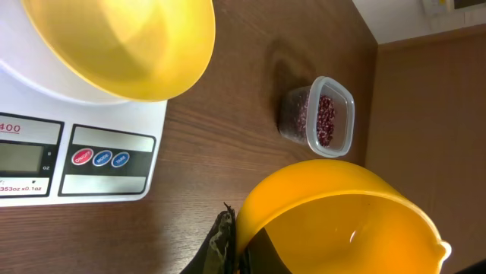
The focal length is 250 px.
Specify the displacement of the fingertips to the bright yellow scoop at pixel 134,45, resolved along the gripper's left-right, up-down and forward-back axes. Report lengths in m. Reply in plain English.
Estimate: 0.085 m to the left, 0.052 m up and 0.133 m forward.
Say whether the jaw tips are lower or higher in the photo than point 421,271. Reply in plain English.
In the photo, the jaw tips appear higher than point 421,271.
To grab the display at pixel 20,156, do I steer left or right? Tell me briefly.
Left, judging by the image.
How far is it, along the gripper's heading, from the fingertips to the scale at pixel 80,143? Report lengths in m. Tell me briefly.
Around 0.094 m to go.
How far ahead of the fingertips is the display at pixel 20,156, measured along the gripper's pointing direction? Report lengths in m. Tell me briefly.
0.070 m along the approach axis.
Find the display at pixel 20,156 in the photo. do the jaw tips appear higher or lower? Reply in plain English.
In the photo, the jaw tips appear lower than the display at pixel 20,156.
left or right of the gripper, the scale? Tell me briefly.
I'd say left.
